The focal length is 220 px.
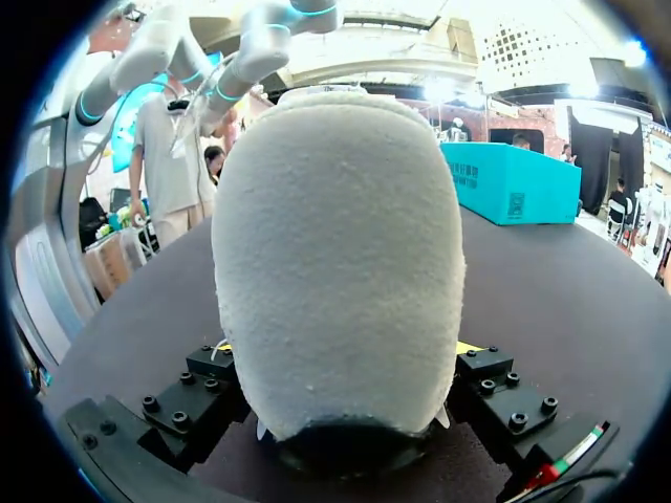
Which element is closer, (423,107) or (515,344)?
(515,344)

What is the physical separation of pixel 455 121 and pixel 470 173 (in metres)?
5.155

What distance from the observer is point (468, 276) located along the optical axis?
19.7cm

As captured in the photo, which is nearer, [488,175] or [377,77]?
[488,175]

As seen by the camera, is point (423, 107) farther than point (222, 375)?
Yes

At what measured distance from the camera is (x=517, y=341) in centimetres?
11.6

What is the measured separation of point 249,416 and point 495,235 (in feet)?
1.167

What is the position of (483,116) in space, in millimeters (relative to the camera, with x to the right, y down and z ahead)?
(3445, -3655, 4073)

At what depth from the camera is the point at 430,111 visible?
4.620 metres

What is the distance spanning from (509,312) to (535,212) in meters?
0.305

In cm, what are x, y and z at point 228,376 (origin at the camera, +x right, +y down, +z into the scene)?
(-4.5, 4.3, 6.3)

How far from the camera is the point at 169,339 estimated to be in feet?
0.439

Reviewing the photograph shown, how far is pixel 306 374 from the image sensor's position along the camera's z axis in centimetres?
4.6

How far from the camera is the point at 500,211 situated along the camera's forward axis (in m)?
0.307

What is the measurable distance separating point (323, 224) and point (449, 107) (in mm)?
6322

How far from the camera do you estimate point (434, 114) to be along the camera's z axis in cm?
462.2

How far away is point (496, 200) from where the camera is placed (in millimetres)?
311

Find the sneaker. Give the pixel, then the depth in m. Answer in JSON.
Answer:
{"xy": [341, 263], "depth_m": 0.046}
